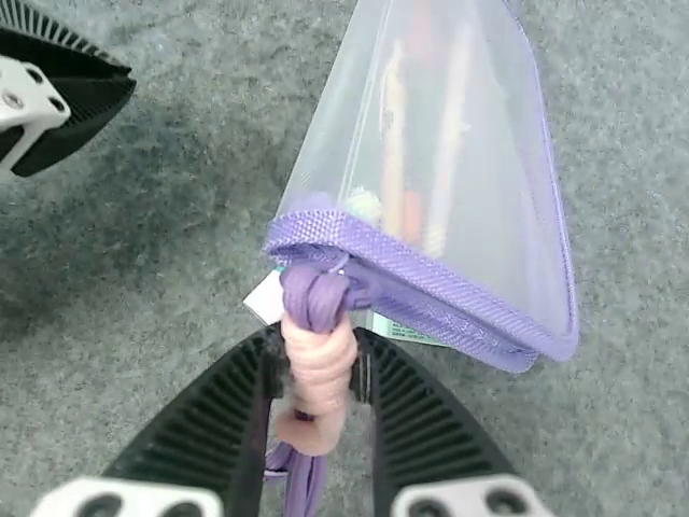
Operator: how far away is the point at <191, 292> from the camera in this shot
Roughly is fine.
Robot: 0.23 m.
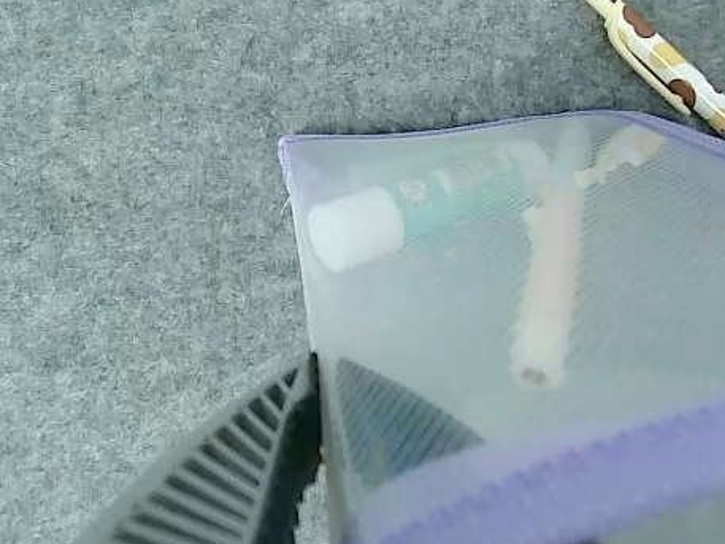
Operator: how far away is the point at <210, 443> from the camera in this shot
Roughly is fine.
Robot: 0.11 m.
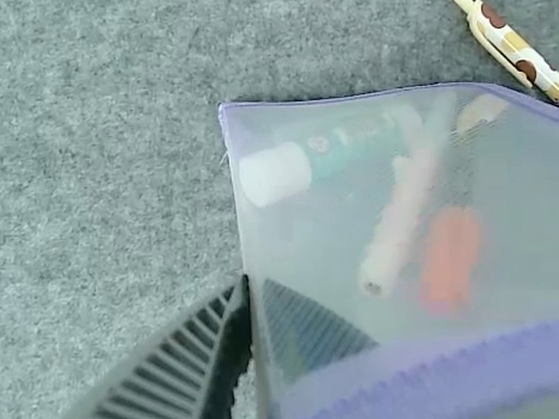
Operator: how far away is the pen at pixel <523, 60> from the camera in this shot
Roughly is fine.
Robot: 0.25 m.
